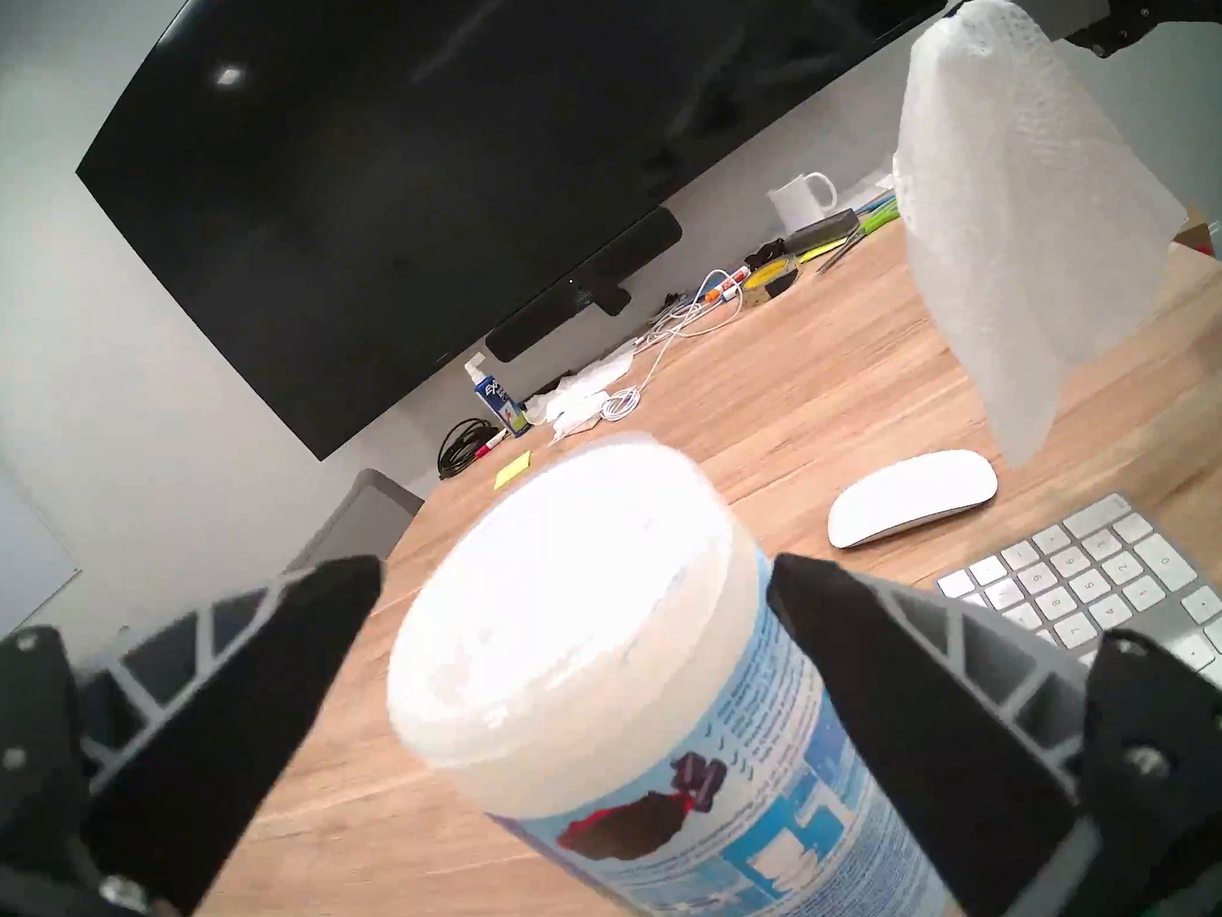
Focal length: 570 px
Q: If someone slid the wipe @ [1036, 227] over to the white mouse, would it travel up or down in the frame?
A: down
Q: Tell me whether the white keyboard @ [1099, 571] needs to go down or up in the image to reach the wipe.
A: up
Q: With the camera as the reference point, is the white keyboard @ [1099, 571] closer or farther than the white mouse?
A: closer
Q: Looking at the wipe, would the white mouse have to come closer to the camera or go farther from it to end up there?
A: closer
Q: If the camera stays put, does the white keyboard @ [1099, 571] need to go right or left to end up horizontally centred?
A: left
